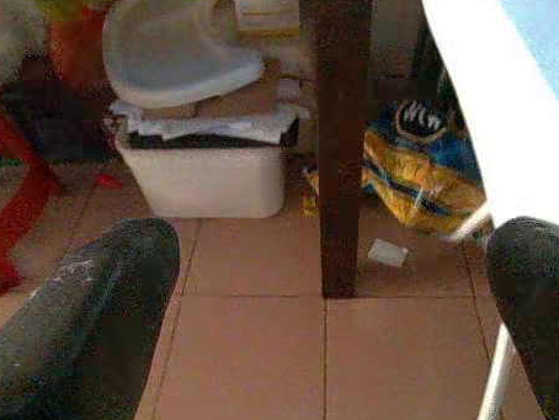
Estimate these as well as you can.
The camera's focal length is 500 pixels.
Of pixel <363, 1> and pixel <81, 338>, which one is farther from the camera?
pixel <363, 1>
How far is the dark wooden post at <336, 107> from me, looking through this camera?
approximately 60.8 cm
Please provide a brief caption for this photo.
Cluttered corner of a tiled floor
I need the actual distance from pixel <282, 9> to the dark wooden post at <336, 107>, not the on-screen one.
approximately 44.5 cm
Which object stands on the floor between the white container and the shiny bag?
A dark brown upright post stands between the white container and the shiny bag.
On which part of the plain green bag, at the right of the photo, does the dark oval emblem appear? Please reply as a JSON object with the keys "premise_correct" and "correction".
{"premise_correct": false, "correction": "The bag is not plain green; it is yellow and blue, with the dark oval emblem near its top."}
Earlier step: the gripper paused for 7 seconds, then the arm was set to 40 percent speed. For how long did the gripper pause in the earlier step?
The gripper paused for 7 seconds.
